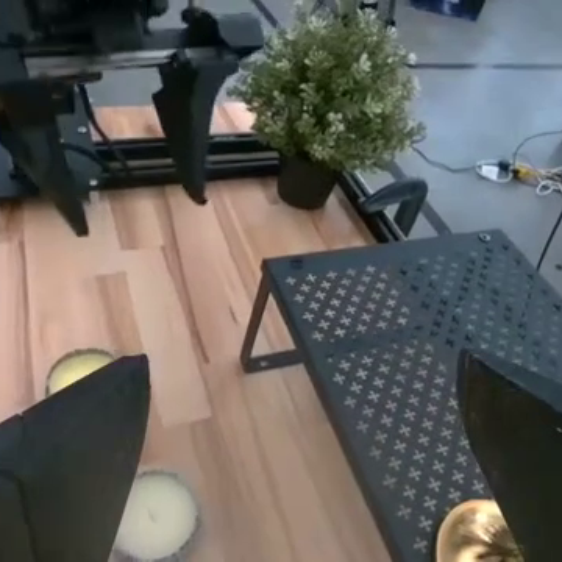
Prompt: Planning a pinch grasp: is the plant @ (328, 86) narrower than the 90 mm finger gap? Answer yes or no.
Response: No.

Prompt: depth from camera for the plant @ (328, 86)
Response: Looks like 485 mm.

